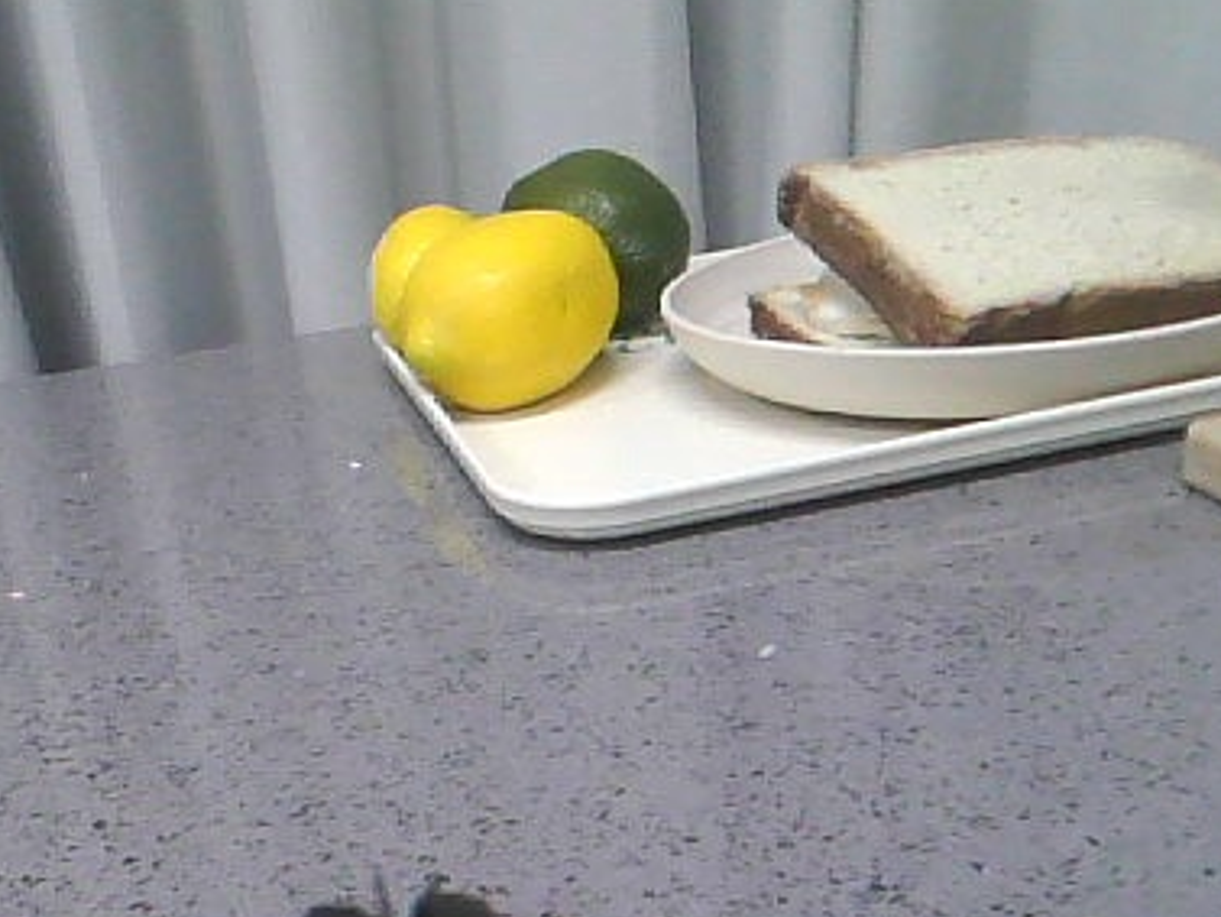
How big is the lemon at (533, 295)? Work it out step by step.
True size ≈ 7.8 cm
Edge pixels: (409, 359), (611, 257)
Size in the image = √((611 − 409)² + (359 − 257)²) = 226 px
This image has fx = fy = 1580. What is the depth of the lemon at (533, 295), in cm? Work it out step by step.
Distance = focal length × true size ÷ size in the image = 1580 × 7.8 ÷ 226 = 54.5 cm
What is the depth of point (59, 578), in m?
0.456
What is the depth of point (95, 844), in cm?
31.0
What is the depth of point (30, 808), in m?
0.329
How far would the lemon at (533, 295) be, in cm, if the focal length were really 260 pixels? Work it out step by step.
Distance = focal length × true size ÷ size in the image = 260 × 7.8 ÷ 226 = 9.0 cm
